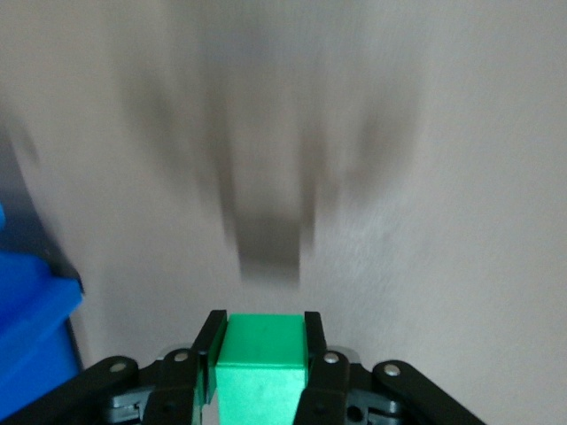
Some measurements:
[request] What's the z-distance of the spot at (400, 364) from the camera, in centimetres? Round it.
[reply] 11cm.
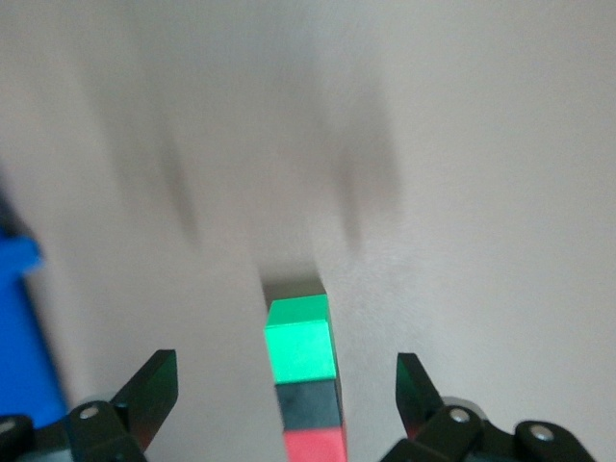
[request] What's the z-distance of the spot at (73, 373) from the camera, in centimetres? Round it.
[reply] 23cm.
